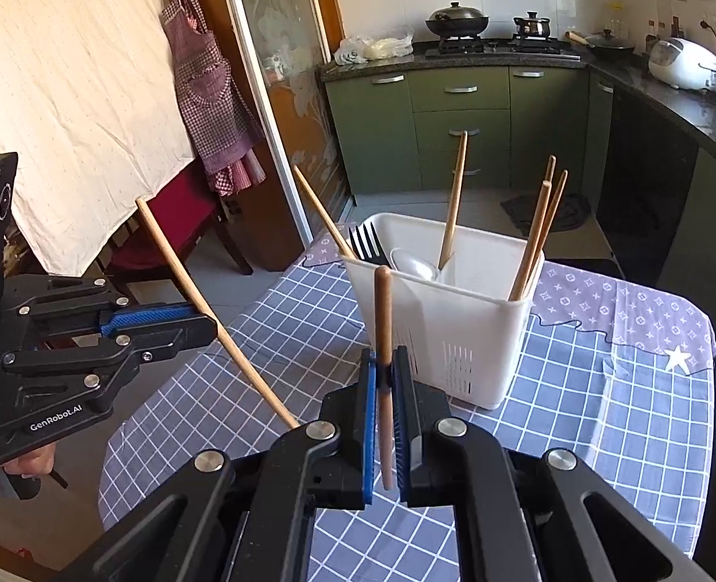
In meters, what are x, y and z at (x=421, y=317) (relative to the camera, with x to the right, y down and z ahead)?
(0.046, 0.019, 0.255)

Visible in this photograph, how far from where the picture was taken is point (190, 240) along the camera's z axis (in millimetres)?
1350

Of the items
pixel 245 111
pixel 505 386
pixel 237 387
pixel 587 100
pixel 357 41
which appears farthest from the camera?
pixel 357 41

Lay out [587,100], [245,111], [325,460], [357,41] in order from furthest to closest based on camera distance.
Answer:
[357,41]
[587,100]
[245,111]
[325,460]

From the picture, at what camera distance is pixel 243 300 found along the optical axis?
1.632 metres

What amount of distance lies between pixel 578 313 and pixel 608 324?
0.131 ft

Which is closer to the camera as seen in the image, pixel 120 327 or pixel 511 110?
pixel 120 327

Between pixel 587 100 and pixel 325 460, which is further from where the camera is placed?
pixel 587 100

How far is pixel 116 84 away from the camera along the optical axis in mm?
759

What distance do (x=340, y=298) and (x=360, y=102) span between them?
4.618ft

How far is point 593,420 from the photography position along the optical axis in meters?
0.261

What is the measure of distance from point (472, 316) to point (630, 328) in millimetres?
259

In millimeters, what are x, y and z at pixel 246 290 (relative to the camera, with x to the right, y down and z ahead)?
(-548, 1, 1680)

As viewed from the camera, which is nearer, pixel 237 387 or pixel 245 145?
pixel 237 387

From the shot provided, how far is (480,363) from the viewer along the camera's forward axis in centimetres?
25.6

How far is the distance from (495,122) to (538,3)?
89.4cm

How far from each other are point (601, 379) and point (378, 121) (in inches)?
63.19

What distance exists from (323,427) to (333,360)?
315 millimetres

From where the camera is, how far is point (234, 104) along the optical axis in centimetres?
108.4

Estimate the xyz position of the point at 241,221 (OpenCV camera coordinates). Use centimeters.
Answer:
(-62.7, -36.7, 179.6)

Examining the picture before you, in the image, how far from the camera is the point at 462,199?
1.826m

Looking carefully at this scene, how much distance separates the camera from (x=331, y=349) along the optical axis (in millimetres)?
404

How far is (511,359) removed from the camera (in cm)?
24.1
